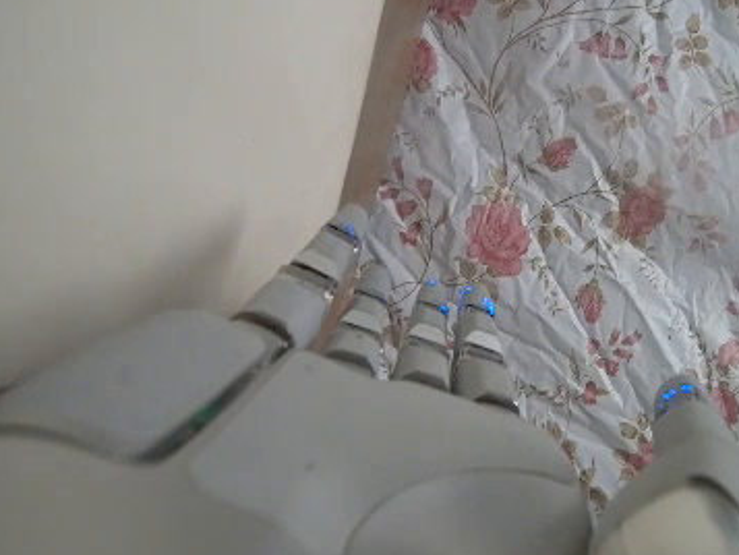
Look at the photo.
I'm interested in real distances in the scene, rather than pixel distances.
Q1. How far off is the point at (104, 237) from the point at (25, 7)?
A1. about 2.2 inches

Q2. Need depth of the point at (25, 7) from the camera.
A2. about 4.6 inches

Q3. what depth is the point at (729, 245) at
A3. about 18.3 inches

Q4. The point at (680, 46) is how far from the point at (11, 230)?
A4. about 23.8 inches

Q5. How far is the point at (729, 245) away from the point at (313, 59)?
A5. about 19.9 inches

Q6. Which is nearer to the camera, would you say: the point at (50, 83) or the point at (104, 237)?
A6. the point at (50, 83)

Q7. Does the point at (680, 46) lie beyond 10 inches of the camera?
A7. yes

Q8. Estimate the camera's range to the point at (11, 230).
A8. about 5.2 inches

